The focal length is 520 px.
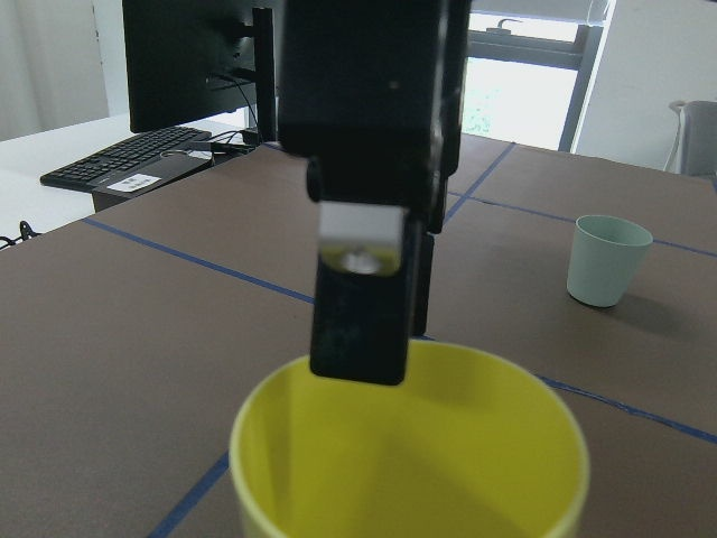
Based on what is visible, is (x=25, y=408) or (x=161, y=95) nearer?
(x=25, y=408)

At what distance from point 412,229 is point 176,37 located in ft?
2.982

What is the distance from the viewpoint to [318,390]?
14.5 cm

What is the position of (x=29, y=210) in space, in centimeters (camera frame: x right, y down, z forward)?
(-56.3, -10.4, 88.8)

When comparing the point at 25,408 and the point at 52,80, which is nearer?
the point at 25,408

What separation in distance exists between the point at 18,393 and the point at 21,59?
2117 mm

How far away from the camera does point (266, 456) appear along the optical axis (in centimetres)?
13.1

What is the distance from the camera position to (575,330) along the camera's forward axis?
1.764 feet

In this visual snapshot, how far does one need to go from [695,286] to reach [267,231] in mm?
542

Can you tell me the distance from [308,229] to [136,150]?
0.648 meters

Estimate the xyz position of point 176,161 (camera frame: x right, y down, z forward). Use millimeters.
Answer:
(-352, -211, 1006)

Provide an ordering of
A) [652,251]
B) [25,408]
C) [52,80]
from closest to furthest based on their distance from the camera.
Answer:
[25,408]
[652,251]
[52,80]

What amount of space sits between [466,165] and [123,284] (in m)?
0.672

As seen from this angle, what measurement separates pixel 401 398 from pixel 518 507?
0.140 ft

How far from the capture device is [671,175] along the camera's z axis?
3.404ft

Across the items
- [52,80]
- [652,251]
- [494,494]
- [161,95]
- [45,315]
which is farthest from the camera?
[52,80]

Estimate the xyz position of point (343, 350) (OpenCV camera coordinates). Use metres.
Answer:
(-0.003, 0.016, 0.108)

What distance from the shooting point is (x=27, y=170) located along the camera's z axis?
3.423 feet

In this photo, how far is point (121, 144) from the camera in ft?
3.882

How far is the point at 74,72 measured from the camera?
6.544ft

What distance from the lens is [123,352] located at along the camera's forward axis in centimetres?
45.6

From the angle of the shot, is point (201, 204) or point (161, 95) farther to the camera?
point (161, 95)

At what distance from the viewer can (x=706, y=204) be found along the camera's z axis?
2.979ft
